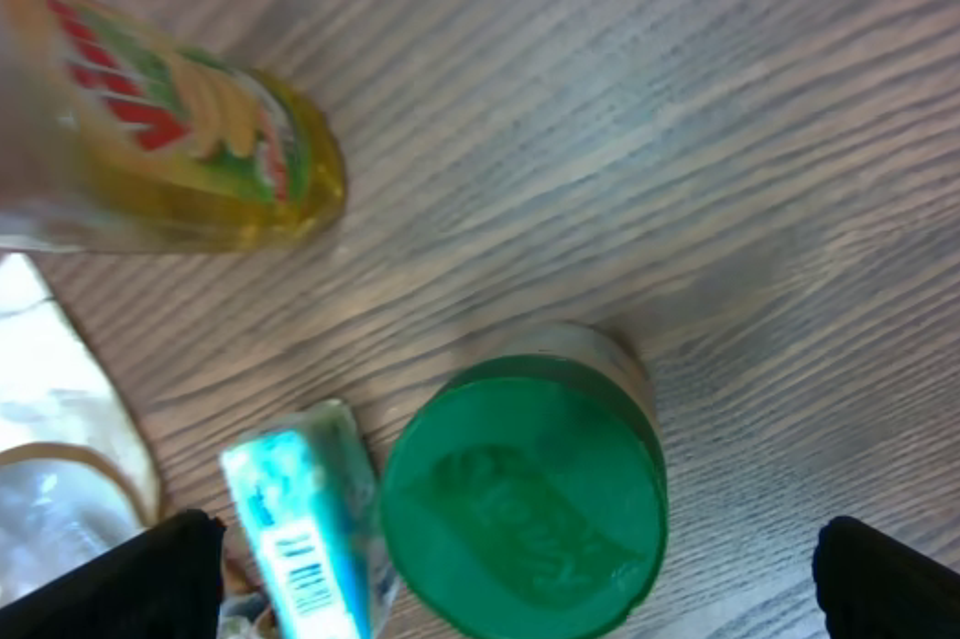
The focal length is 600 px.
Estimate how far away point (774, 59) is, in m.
0.188
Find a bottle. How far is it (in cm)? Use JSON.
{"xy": [138, 147], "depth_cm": 12.4}
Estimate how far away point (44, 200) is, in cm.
11.5
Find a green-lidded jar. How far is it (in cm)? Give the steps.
Pixel: (524, 500)
Edge pixels: (381, 515), (663, 468)
Size in the image = √((663 - 381)² + (515 - 468)²) = 286 px
Actual size ≈ 6.5 cm
Depth = focal length · actual size / size in the image = 600 · 6.5 / 286 = 13.6 cm
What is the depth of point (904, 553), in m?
0.078
